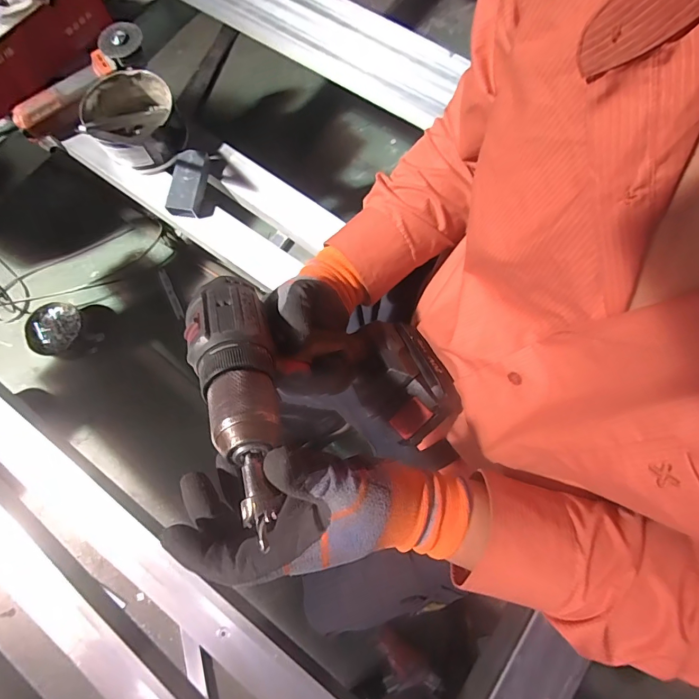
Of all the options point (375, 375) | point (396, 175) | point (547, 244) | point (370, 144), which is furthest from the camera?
point (370, 144)

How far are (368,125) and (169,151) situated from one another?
97.4 centimetres

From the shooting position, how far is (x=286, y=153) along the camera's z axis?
1.631 metres

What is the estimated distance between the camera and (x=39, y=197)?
133.8 centimetres

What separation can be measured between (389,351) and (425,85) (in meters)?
0.767

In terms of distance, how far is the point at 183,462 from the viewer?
49.77 inches

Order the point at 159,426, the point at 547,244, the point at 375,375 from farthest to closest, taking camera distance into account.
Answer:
1. the point at 159,426
2. the point at 375,375
3. the point at 547,244

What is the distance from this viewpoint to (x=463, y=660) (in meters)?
1.105

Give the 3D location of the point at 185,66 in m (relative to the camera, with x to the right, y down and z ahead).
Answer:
(-0.650, -1.119, 1.650)

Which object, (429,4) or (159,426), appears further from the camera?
(429,4)

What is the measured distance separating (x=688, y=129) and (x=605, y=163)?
2.9 centimetres

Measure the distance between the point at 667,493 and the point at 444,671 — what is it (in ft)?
3.788

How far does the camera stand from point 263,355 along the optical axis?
0.919 ft

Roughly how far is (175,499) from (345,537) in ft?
3.685

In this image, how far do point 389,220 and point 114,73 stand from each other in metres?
0.735

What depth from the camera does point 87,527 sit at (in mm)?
740

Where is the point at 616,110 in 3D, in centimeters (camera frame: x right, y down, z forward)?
(11.1, -10.0, 17.4)

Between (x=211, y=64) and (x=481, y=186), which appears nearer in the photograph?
(x=481, y=186)

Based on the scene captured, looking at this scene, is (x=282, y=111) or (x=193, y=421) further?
(x=282, y=111)

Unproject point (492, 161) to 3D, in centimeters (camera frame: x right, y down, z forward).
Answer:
(9.6, -12.6, 28.1)

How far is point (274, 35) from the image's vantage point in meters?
0.941

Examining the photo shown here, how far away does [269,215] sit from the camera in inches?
32.30

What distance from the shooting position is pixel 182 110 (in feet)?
5.493
